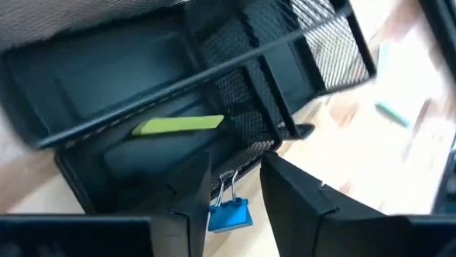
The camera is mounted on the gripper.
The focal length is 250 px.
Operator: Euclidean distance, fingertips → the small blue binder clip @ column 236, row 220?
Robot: 1.0 inches
